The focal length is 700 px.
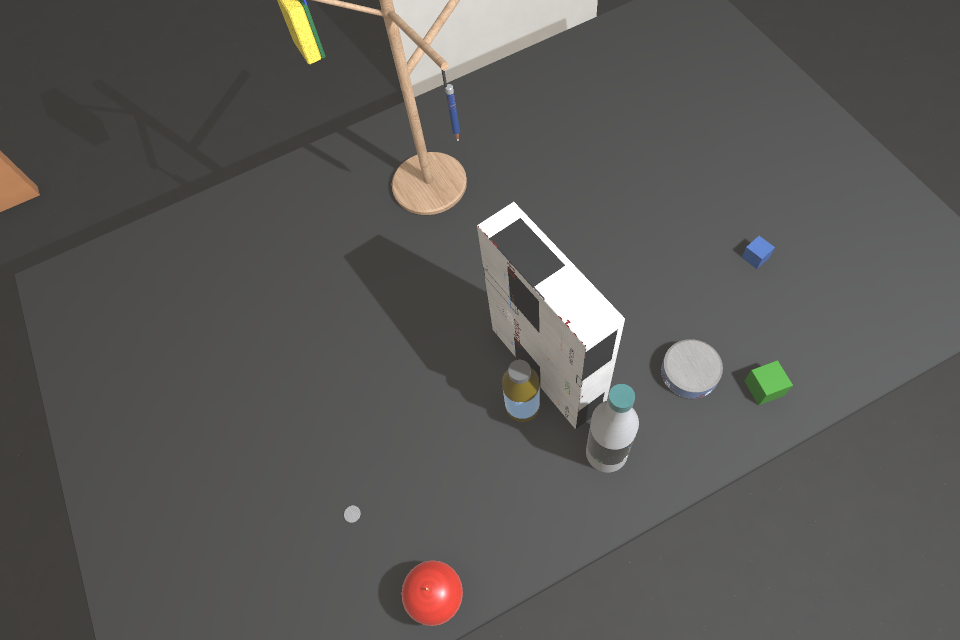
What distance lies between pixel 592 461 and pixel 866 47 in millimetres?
1997

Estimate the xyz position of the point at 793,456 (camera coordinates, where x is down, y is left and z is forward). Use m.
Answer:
(0.331, -0.760, 1.691)

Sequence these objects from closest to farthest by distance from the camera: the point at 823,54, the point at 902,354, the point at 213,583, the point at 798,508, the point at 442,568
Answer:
the point at 442,568
the point at 213,583
the point at 902,354
the point at 798,508
the point at 823,54

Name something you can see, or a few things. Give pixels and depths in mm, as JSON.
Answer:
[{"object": "can", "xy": [691, 368], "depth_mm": 1027}, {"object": "bottle", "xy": [612, 430], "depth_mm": 863}]

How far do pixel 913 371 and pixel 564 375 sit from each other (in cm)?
54.3

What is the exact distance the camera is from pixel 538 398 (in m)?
1.01

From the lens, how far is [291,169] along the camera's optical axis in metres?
1.31

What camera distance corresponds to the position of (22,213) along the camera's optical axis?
88.36 inches

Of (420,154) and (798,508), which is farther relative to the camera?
(798,508)

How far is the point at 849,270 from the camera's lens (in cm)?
111.6

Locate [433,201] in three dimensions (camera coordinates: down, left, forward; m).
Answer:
(-0.209, 0.082, 1.230)

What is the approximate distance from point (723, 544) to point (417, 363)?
0.95m

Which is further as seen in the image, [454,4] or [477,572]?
[454,4]

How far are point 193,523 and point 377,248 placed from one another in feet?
1.71

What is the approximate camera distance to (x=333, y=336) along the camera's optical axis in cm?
114.1

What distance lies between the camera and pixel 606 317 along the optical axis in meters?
0.79

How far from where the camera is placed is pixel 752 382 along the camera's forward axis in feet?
3.35

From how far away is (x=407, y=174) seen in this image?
1262 millimetres
